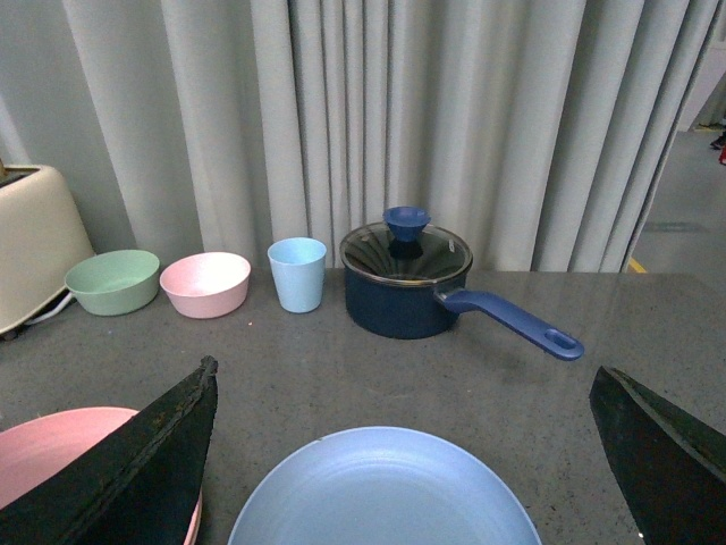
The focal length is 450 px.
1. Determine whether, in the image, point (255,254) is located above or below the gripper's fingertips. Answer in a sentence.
Point (255,254) appears above the gripper's fingertips in the image.
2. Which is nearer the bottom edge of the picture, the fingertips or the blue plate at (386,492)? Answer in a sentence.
The blue plate at (386,492) is nearer the bottom of the picture than the fingertips.
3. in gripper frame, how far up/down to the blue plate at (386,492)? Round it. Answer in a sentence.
You'd move 11 inches down.
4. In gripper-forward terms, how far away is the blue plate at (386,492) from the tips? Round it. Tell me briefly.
Roughly 6 inches ahead of the tips.
